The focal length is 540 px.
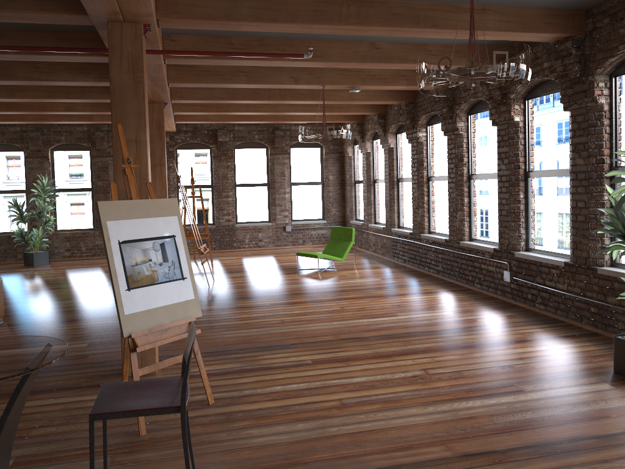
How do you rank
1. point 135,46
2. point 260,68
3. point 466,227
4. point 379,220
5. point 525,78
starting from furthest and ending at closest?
point 379,220 > point 466,227 > point 260,68 > point 135,46 > point 525,78

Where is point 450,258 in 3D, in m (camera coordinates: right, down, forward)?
(2.26, 0.80, 8.89)

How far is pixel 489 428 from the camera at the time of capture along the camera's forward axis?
3565 millimetres

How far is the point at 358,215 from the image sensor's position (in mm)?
14112

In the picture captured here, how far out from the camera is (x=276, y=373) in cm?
473

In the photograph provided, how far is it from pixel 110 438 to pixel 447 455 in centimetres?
216

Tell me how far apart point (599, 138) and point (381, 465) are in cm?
426

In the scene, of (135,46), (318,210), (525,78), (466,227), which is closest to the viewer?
(525,78)

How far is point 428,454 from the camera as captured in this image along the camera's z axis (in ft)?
10.7

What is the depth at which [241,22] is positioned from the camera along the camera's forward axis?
488cm

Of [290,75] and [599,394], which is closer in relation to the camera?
[599,394]

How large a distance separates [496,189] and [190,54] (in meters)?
4.69

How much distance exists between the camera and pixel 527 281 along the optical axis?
684cm

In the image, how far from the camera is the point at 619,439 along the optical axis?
3.36m

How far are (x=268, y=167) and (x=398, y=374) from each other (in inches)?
405

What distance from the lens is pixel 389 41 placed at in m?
6.69

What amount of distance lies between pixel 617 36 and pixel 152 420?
5386mm

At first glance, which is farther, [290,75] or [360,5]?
[290,75]

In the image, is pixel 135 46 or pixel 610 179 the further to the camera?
pixel 610 179

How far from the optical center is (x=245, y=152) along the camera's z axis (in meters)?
14.3

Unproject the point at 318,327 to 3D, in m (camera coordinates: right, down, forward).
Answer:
(0.07, 1.36, 6.22)

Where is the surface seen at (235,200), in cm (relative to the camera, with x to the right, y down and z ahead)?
(-202, -23, 1424)

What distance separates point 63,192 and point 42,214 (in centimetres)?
83
